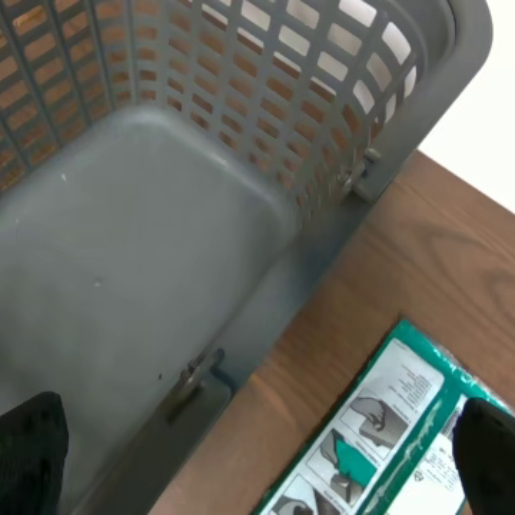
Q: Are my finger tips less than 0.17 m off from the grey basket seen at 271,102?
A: Nope.
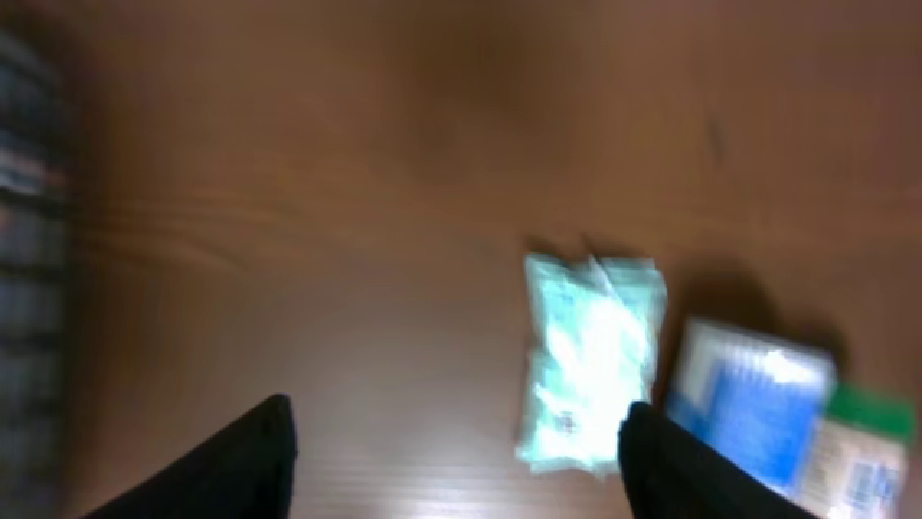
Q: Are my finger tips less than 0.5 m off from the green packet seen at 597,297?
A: Yep.
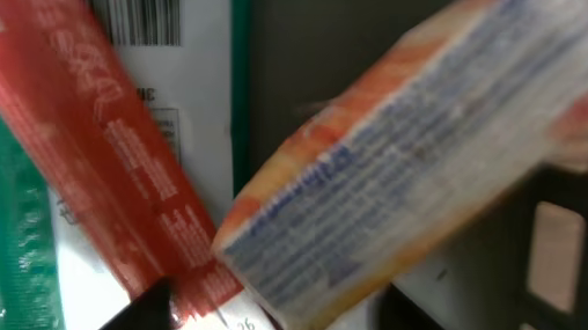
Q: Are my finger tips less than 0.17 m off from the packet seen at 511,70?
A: Yep.
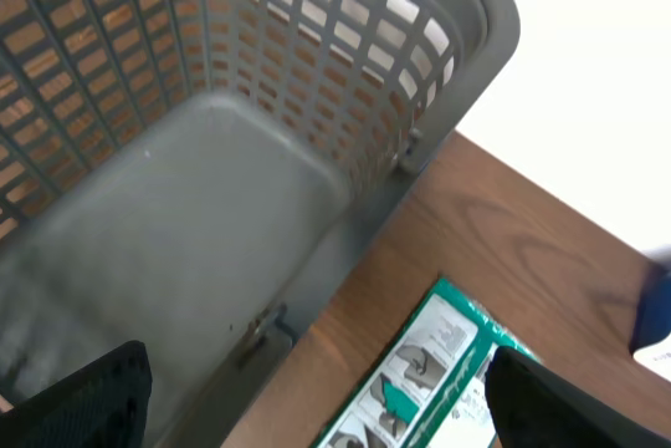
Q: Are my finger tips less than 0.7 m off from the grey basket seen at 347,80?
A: Yep.
